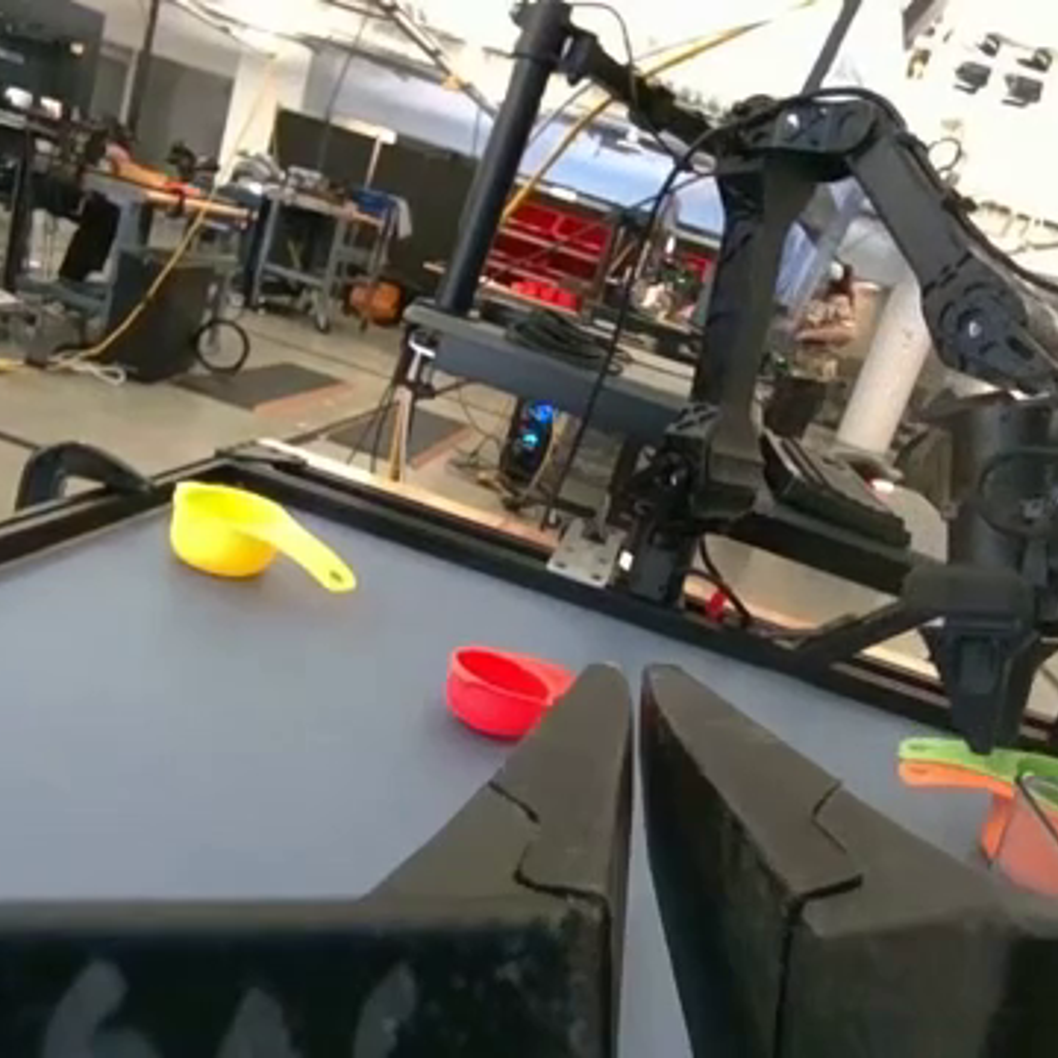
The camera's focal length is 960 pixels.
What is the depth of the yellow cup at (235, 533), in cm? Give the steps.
True size ≈ 10.3 cm
Edge pixels: (170, 524), (327, 546)
Size in pixels = √((327 - 170)² + (546 - 524)²) = 159 px
Depth = focal length × true size / size in pixels = 960 × 10.3 / 159 = 62.2 cm
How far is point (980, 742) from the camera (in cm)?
53.9
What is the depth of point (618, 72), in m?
1.169
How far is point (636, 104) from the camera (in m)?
1.217
